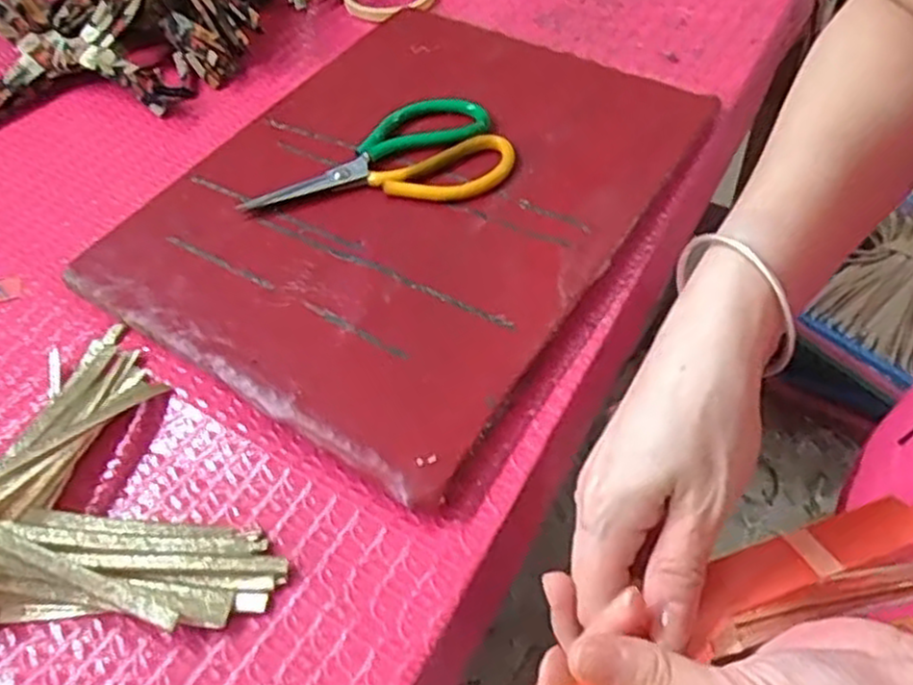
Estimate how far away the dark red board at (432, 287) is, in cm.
55.7
